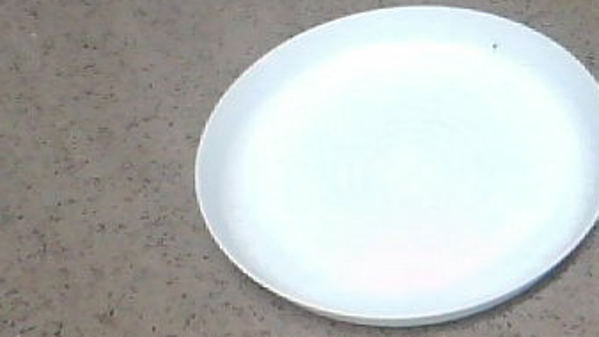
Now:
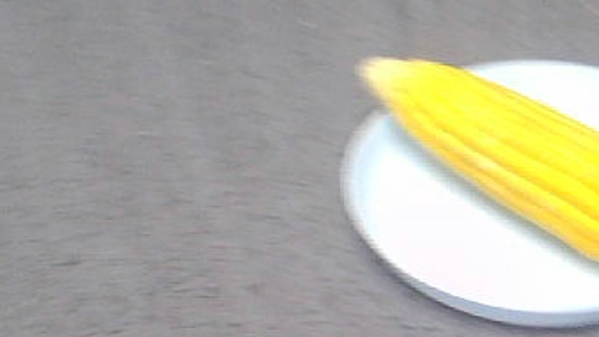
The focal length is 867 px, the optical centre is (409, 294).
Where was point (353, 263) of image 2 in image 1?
[211, 272]
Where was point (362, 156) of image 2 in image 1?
[205, 144]
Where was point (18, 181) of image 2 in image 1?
out of view
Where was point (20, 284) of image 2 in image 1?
out of view
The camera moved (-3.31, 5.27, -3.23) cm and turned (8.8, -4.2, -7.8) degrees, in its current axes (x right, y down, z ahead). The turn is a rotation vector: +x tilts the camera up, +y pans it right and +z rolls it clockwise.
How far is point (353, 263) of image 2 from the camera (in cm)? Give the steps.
In image 1: (211, 272)
Lens distortion: small
Without the rotation = (211, 272) rotated by (-8.8, 4.2, 7.8) degrees = (272, 383)
Parallax in y = 383 - 263 = 120 px
Pixels from centre = 383 - 294 = 89 px
Depth = (focal length · move down - pixels from centre · move ahead) / parallax = (867 · 5.27 - 89 · (-3.23)) / 120 = (4569.09 - (-287.47)) / 120 = 4856.56 / 120 = 40.5 cm
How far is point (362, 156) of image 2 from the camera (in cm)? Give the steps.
In image 1: (205, 144)
Lens distortion: small
Without the rotation = (205, 144) rotated by (-8.8, 4.2, 7.8) degrees = (286, 258)
Parallax in y = 258 - 156 = 102 px
Pixels from centre = 258 - 294 = -36 px
Depth = (focal length · move down - pixels from centre · move ahead) / parallax = (867 · 5.27 - (-36) · (-3.23)) / 102 = (4569.09 - 116.28) / 102 = 4452.81 / 102 = 43.7 cm
